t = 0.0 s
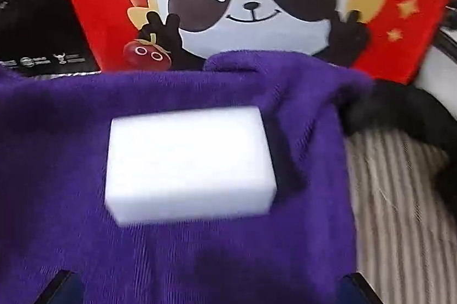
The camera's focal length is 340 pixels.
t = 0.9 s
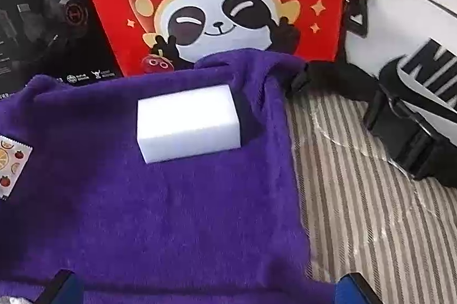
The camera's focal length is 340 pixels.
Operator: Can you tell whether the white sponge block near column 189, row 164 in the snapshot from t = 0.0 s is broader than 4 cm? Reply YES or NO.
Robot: YES.
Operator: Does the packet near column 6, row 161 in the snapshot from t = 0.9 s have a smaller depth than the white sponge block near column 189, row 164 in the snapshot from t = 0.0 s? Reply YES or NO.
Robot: NO.
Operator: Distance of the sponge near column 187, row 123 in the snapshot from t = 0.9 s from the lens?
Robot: 26 cm.
